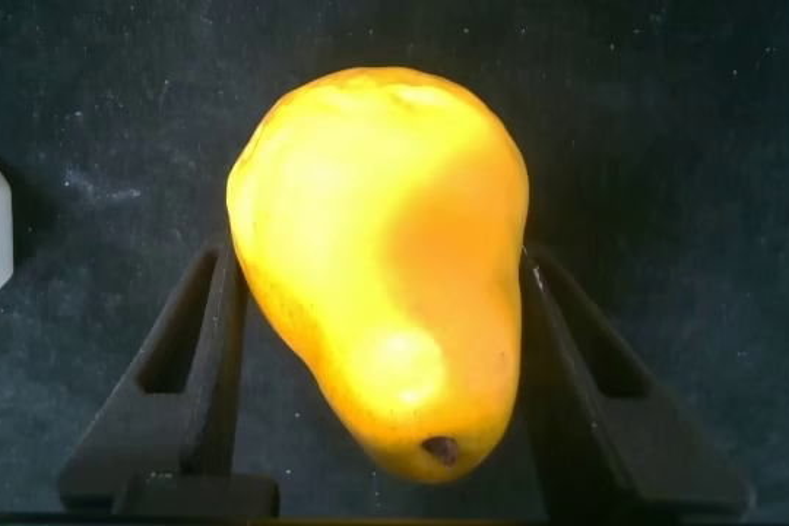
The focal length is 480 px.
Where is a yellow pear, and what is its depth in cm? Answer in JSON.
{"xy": [382, 263], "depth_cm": 8.3}
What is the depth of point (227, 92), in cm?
12.3
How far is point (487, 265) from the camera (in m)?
0.089
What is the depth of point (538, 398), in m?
0.105
